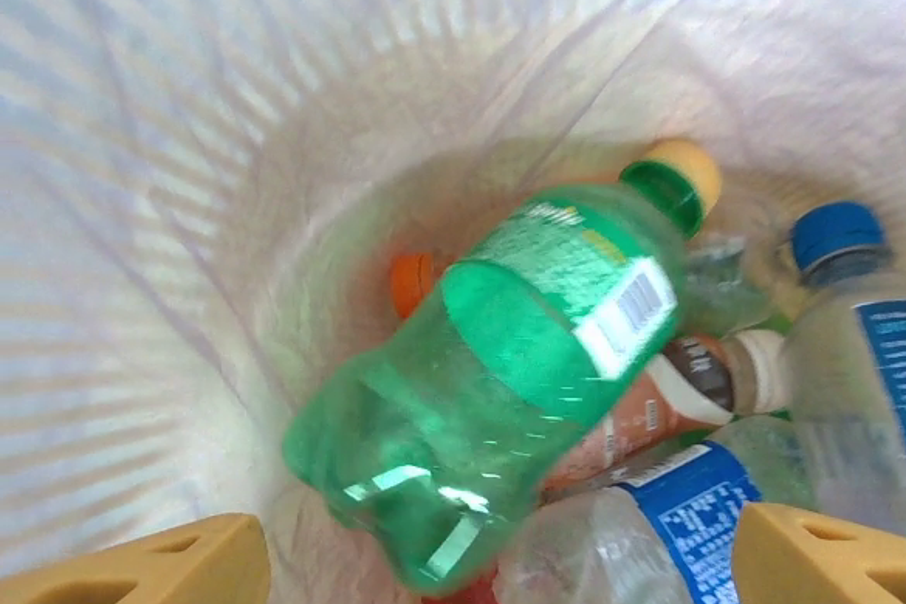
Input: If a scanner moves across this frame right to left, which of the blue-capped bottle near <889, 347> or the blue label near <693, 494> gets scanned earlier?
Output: the blue-capped bottle
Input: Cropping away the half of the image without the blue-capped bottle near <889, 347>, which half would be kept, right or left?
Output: right
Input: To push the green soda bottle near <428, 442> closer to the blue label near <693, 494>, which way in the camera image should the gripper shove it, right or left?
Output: right
